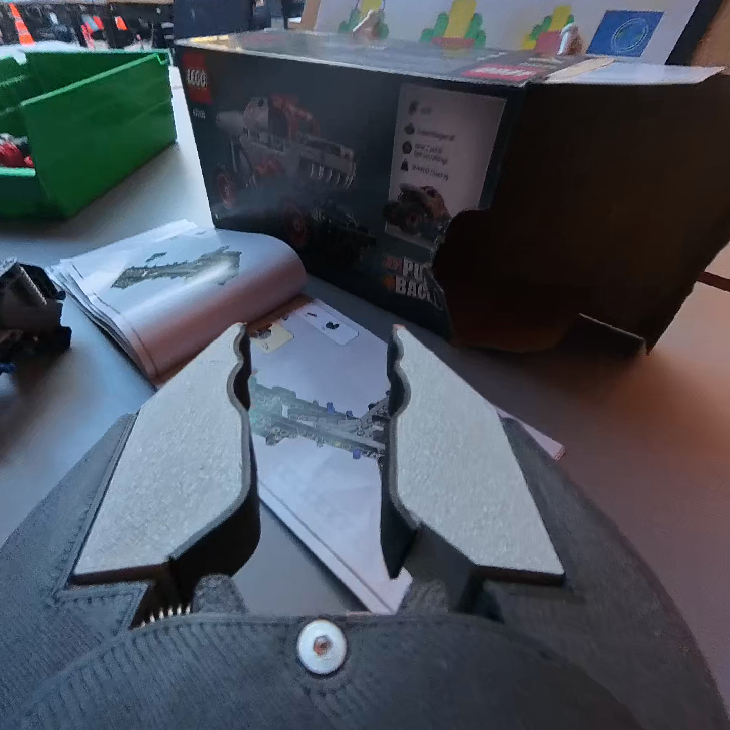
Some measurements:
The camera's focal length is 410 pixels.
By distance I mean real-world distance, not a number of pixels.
Query: From pixel column 309, row 651, how far is pixel column 167, row 591?
Result: Measured in 3D, the distance from pixel column 309, row 651 to pixel column 167, row 591 is 2.5cm.
Query: Could you estimate how far pixel column 41, row 197 is from the camera?
Result: Pixel column 41, row 197 appears at a camera distance of 35.3cm.
Query: Which object has the greater depth, pixel column 308, row 95 or pixel column 167, row 591?
Result: Looking at pixel column 308, row 95 and pixel column 167, row 591, the one further back is pixel column 308, row 95.
Query: is pixel column 309, row 651 behind pixel column 43, row 66 depth-wise
Result: no
Query: Need depth of pixel column 494, row 372 from the camera.
Result: The camera sees pixel column 494, row 372 at a depth of 25.9cm.
Query: How much distance separates the camera from pixel column 715, row 152?
Result: The range from the camera to pixel column 715, row 152 is 19.9cm.
Query: In the actual world, pixel column 715, row 152 is how far from pixel column 308, row 95?
Result: The segment joining pixel column 715, row 152 and pixel column 308, row 95 has a length of 20.2cm.
